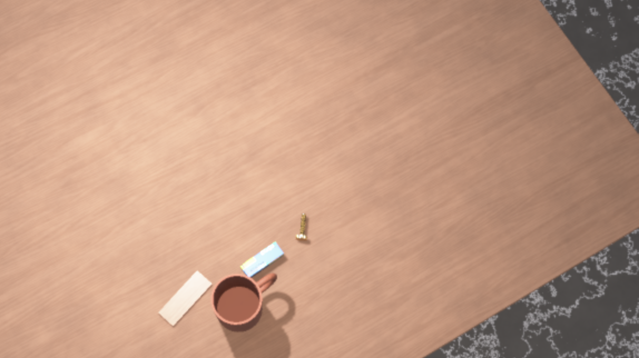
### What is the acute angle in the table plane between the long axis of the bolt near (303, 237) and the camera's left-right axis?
85°.

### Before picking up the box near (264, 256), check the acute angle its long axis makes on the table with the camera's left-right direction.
36°.

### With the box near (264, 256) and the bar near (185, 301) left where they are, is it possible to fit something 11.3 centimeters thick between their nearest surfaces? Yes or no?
No.

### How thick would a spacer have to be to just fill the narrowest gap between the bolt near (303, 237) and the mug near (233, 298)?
8.2 centimeters.

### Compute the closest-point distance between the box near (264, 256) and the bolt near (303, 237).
3.1 centimeters.

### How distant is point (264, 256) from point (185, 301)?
14.5 centimeters.

